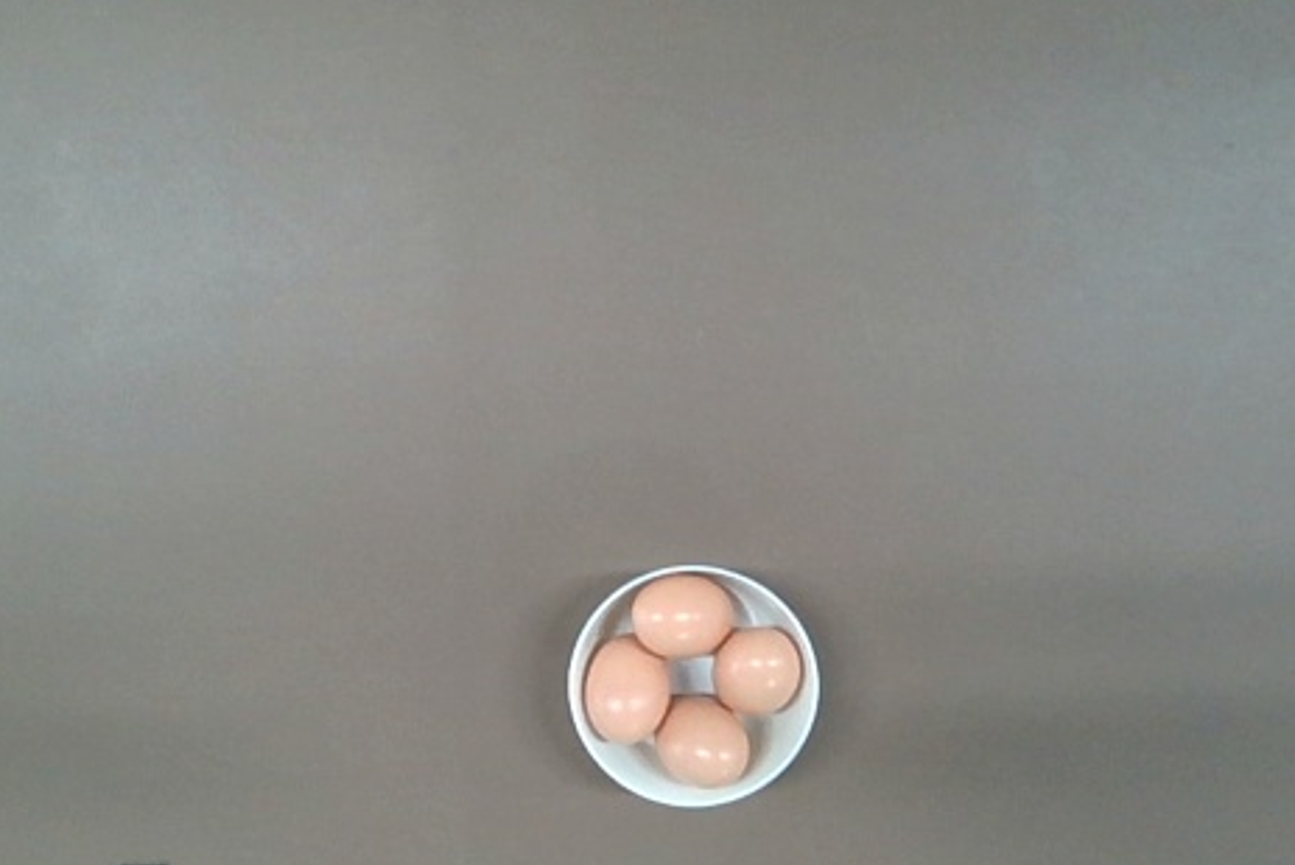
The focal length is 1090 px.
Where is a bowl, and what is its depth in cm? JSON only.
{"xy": [778, 734], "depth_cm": 52.8}
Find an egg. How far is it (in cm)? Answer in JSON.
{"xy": [681, 611], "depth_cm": 51.4}
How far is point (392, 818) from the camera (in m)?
0.587
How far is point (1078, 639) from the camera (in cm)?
55.1
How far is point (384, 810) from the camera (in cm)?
58.6
